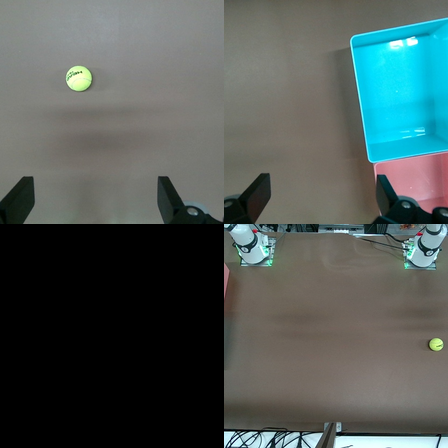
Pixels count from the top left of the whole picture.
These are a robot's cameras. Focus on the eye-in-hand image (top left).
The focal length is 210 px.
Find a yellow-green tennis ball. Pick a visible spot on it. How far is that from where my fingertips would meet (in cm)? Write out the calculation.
Where the fingertips would meet: at (96, 179), depth ≈ 16.4 cm
Yellow-green tennis ball: at (78, 78), depth ≈ 52.3 cm
Forward = object depth - fingertip depth = 52.3 - 16.4 = 35.9 cm
Right of the fingertips ≈ -6.7 cm
Down from the fingertips ≈ -11.7 cm
Total distance = √(forward² + right² + down²) = √(35.9² + (-6.7)² + (-11.7)²) = 38.3 cm
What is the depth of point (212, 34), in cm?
56.2
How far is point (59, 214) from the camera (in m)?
0.66
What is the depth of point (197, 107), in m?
0.60
